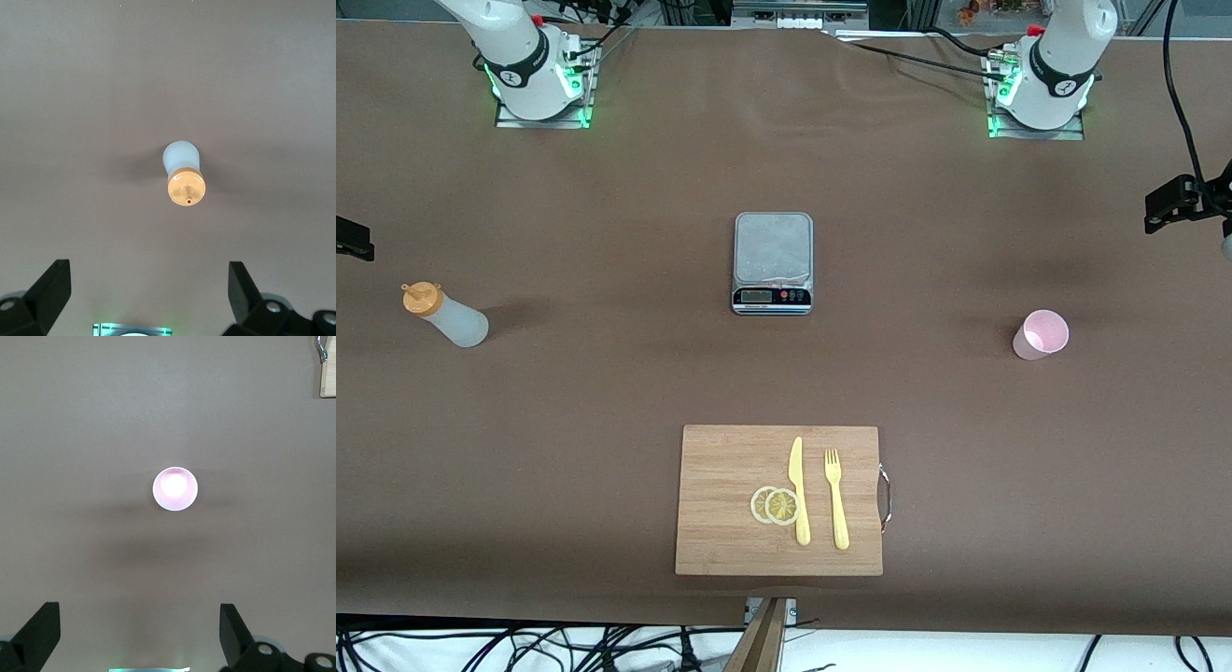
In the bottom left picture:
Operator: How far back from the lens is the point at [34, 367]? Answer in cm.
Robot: 48.9 cm.
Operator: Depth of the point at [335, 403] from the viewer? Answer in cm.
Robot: 52.6 cm.
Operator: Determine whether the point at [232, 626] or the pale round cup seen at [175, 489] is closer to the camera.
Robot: The point at [232, 626].
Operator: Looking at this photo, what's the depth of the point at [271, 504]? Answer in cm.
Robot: 56.2 cm.
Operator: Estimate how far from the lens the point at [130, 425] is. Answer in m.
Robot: 0.518 m.
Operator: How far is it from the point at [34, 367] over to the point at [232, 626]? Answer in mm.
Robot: 551 mm.
